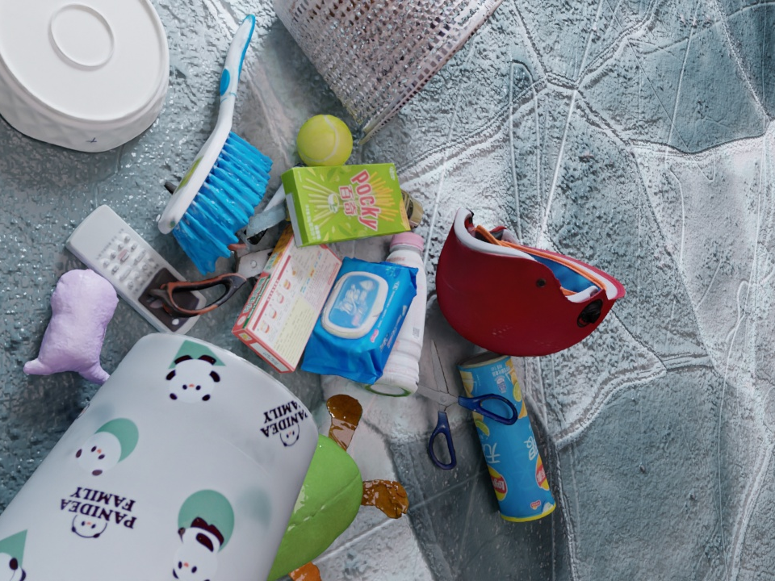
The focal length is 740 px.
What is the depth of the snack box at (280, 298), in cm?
80.4
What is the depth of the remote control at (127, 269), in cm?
73.9
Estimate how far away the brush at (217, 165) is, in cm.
78.7
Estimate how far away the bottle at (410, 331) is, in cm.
89.0
